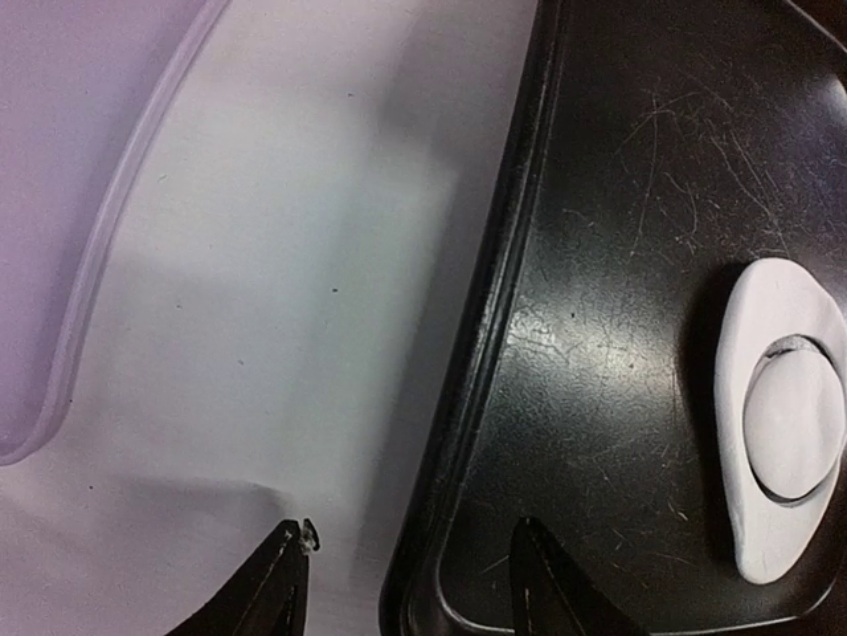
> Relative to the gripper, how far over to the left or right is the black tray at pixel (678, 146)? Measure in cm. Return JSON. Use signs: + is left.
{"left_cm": -9.3}
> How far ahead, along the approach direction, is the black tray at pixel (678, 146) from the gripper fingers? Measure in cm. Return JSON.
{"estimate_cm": 8.0}
